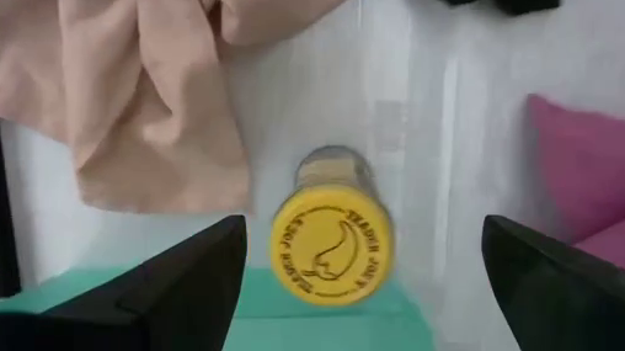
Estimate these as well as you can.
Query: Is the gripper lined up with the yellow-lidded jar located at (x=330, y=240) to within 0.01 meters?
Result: No
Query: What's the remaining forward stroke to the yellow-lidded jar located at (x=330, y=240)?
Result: About 33 millimeters along the axis.
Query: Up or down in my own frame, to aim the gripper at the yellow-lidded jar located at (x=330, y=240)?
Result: Go down.
